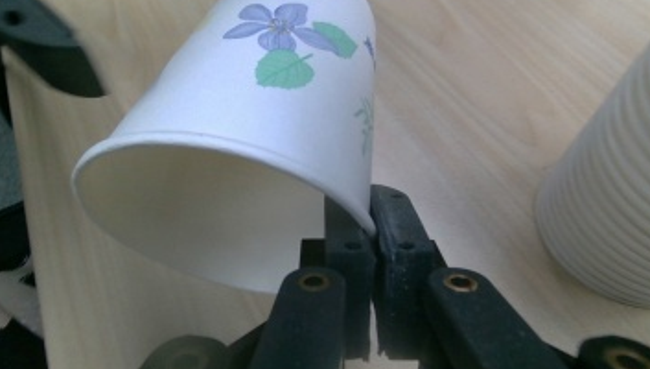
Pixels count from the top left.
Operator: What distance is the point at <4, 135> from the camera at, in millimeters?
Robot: ~1172 mm
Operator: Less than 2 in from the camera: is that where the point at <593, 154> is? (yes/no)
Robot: no
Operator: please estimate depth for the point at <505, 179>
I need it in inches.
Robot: ~7 in
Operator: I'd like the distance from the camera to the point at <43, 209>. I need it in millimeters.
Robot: ~202 mm
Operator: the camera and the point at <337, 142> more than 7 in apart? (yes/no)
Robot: no
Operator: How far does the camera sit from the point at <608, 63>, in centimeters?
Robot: ~22 cm
